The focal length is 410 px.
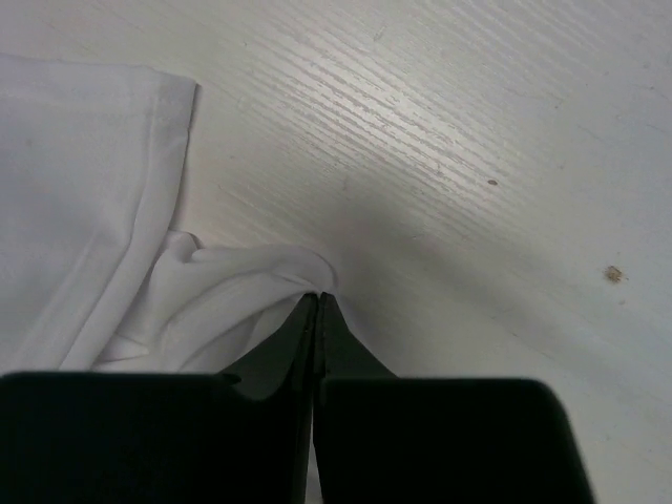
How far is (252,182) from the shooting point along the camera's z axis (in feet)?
0.495

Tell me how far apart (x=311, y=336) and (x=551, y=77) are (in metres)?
0.116

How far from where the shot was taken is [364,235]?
0.495 ft

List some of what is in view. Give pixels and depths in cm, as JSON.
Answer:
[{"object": "white cloth", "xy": [264, 275], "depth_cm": 15.4}]

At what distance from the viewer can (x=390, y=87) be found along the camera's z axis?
0.461 feet

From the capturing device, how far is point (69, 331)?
156 mm

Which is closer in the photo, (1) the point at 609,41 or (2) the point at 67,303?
(1) the point at 609,41

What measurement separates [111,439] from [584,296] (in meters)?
0.159

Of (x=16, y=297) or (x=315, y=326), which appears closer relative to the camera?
(x=315, y=326)

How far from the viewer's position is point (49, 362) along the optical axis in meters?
0.159

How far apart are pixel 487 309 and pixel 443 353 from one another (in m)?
0.023

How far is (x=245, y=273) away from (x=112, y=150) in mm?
67

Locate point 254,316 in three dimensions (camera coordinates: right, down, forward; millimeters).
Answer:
(-31, 22, 154)

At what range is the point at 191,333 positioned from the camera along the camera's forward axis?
0.514ft

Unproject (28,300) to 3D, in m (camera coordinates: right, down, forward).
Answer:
(-0.120, 0.017, 0.158)

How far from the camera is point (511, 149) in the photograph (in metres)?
0.141

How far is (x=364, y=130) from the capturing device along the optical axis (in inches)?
5.67
